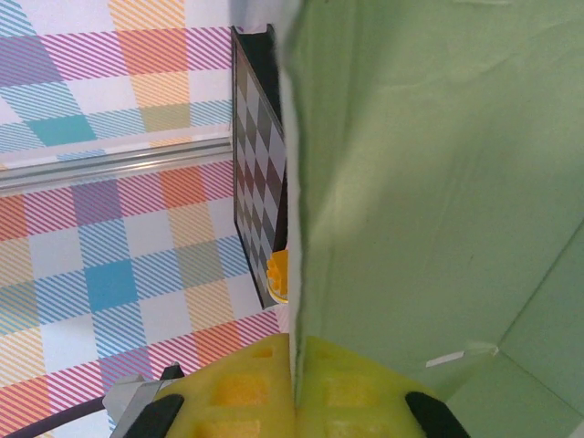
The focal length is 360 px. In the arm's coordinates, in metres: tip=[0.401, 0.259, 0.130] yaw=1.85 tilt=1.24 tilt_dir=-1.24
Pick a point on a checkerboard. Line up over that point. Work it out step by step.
Checkerboard: at (258, 137)
Going straight down, the gripper lands at: (537, 283)
Gap right in the image ≈ -0.299 m
Gap up in the image ≈ -0.031 m (as if seen from straight overhead; perspective puts the point's pixel above the landing spot)
Image right, in the arm's axes = (cos(yaw), sin(yaw)) = (cos(1.85), sin(1.85)) = (-0.276, 0.961)
Image up, in the arm's axes = (-sin(yaw), cos(yaw)) = (-0.961, -0.276)
Move = gap right × image right + gap up × image up = -0.299 × (-0.276, 0.961) + (-0.031) × (-0.961, -0.276) = (0.112, -0.279) m
Target = tip + move = (0.401, 0.259) + (0.112, -0.279) = (0.513, -0.020) m
Distance to move = √(0.112² + (-0.279)²) = 0.301 m
Lined up to begin with (within 0.02 m)? 0.301 ≥ 0.02, so no
